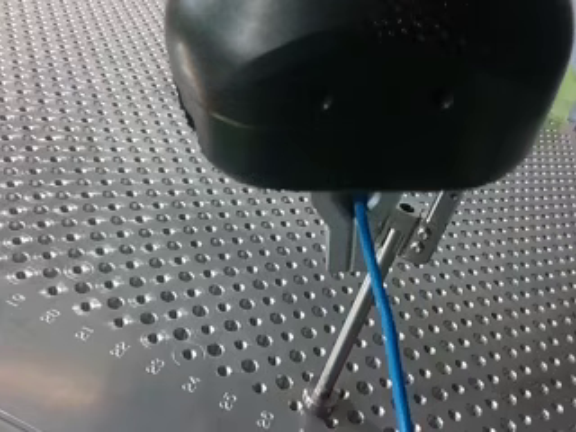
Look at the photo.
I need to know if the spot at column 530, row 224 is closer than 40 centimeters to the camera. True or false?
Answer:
false
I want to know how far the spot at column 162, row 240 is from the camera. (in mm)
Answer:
~347 millimeters
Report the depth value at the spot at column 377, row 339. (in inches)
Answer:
~12.7 inches
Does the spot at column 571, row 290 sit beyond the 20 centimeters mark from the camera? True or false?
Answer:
true
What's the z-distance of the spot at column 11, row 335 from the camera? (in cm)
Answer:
~26.5 centimeters
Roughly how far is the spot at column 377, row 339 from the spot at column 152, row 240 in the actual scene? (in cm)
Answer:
~15.1 centimeters
